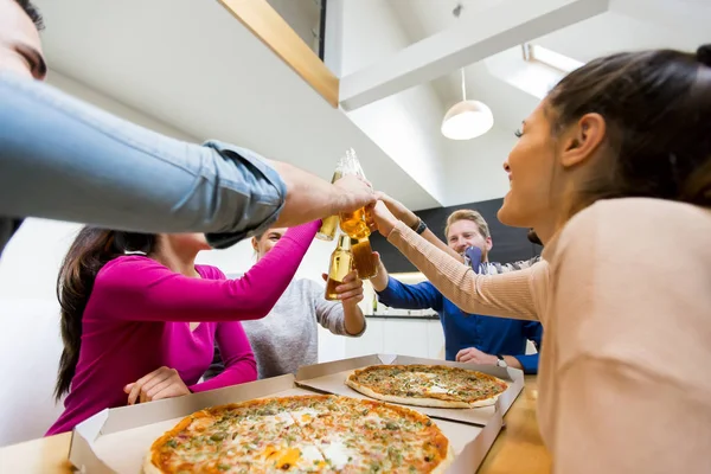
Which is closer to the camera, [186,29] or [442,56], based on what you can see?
[186,29]

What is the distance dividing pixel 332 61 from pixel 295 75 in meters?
0.69

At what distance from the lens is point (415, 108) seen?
3537 millimetres

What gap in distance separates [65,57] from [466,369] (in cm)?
199

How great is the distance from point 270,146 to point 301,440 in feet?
6.47

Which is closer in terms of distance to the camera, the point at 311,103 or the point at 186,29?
the point at 186,29

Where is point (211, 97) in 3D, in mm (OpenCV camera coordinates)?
(-727, -703, 1719)

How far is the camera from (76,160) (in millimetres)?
255

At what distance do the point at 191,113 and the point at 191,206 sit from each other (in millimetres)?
1804

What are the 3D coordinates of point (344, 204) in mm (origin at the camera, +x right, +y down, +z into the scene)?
(-19, -55, 573)

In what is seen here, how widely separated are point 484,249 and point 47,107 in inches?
75.3

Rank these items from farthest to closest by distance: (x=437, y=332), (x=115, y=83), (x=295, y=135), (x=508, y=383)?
(x=437, y=332) → (x=295, y=135) → (x=115, y=83) → (x=508, y=383)

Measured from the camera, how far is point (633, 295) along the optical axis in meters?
0.27

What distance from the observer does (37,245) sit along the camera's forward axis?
4.56 ft

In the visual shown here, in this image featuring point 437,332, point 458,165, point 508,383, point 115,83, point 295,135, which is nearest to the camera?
point 508,383

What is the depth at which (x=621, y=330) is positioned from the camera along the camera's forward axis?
0.26m

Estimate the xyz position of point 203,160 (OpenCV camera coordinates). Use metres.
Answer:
(-0.15, -0.07, 0.33)

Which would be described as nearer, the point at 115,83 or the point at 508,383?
the point at 508,383

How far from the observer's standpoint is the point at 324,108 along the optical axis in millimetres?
1914

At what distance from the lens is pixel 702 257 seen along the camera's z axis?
10.6 inches

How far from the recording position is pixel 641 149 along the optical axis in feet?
1.31

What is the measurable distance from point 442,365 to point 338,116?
1.46m

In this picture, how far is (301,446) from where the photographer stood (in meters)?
0.58
